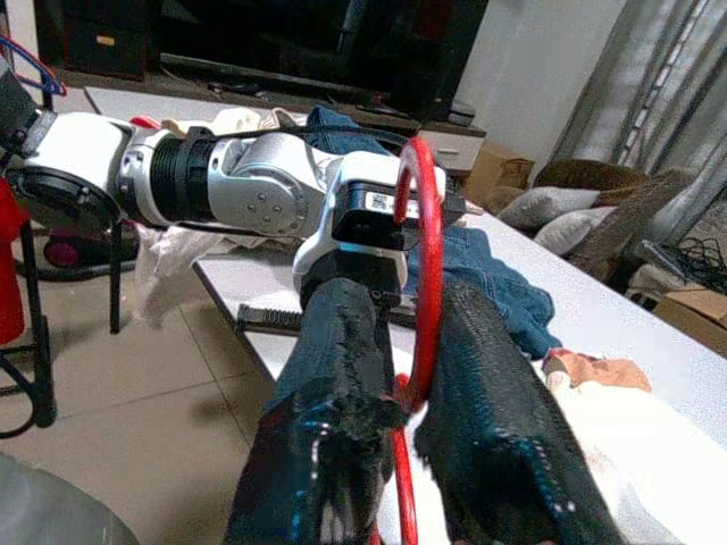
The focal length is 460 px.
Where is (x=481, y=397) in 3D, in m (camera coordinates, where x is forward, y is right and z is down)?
(0.062, 0.016, 0.017)

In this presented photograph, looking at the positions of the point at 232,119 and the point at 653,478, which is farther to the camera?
the point at 232,119

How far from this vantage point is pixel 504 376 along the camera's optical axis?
6.5 centimetres

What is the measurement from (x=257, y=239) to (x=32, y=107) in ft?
1.078

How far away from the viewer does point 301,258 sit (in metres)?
0.274

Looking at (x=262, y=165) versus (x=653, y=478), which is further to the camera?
(x=653, y=478)

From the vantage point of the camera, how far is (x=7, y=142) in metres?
0.283

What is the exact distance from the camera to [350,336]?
0.071 meters

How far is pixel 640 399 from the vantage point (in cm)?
47.8

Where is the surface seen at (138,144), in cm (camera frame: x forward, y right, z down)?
(30.9, -15.3, -8.5)

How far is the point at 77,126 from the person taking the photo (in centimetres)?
30.4

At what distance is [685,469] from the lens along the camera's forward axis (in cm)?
41.1

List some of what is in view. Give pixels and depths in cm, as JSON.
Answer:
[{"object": "hook", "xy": [428, 251], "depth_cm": 8.0}]

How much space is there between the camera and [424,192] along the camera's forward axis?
0.084m

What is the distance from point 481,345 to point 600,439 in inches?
15.85

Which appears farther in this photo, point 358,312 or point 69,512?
point 69,512

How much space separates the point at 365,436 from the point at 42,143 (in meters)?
0.327

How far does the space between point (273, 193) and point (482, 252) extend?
0.494 metres
